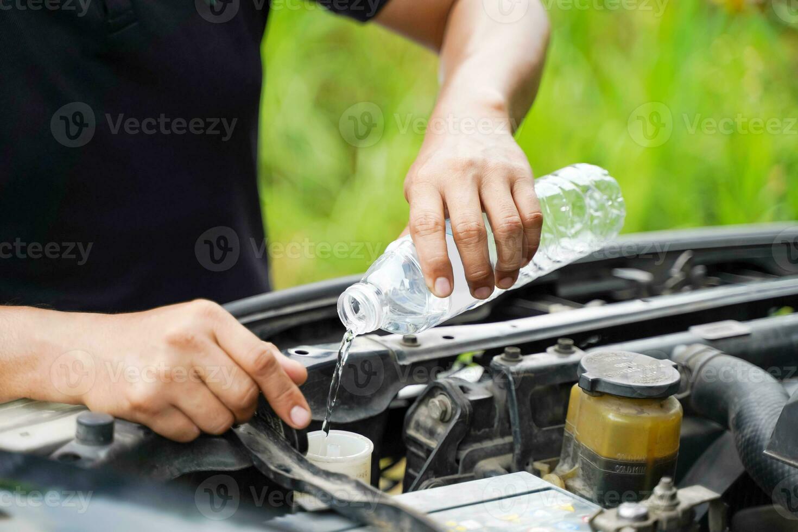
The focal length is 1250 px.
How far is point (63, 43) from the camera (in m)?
0.87
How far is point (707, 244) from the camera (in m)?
1.13
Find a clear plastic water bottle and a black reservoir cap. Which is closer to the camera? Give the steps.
Clear plastic water bottle: pixel (561, 242), depth: about 104.7 cm
Black reservoir cap: pixel (628, 375), depth: about 71.8 cm
Comparison: 71.8 < 104.7
Answer: black reservoir cap
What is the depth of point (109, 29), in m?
0.89
